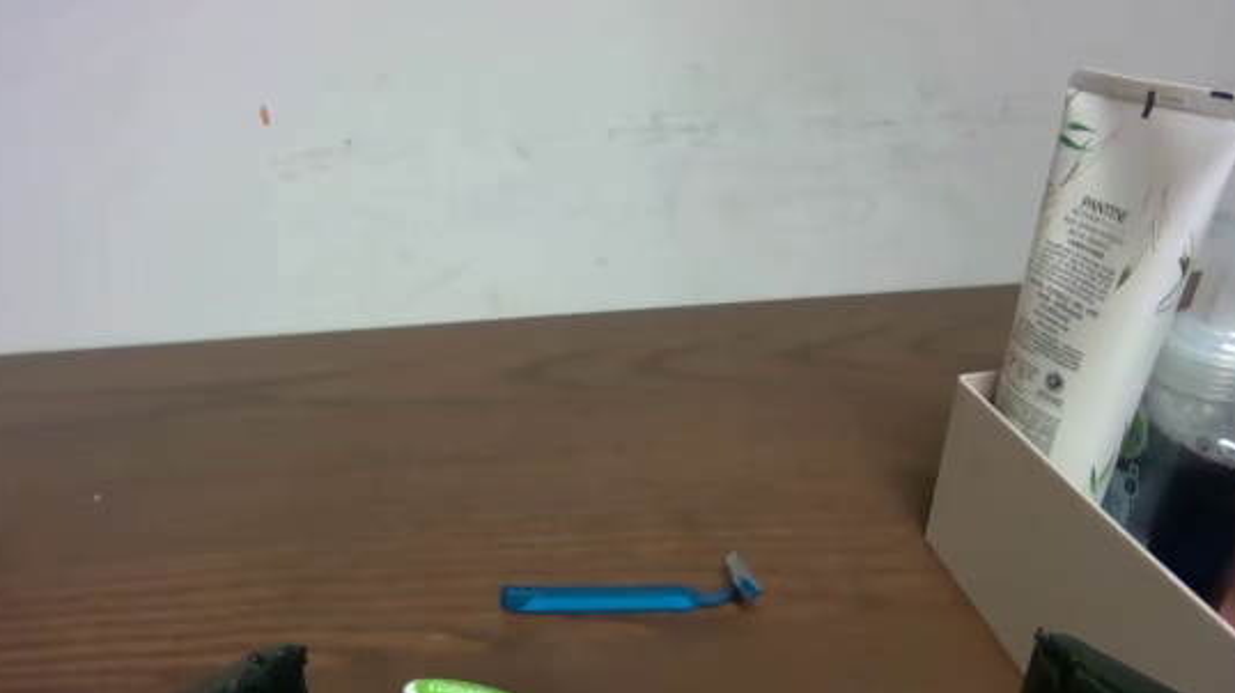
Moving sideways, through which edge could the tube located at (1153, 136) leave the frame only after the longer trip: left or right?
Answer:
left
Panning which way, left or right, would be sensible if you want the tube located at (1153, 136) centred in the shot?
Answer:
right
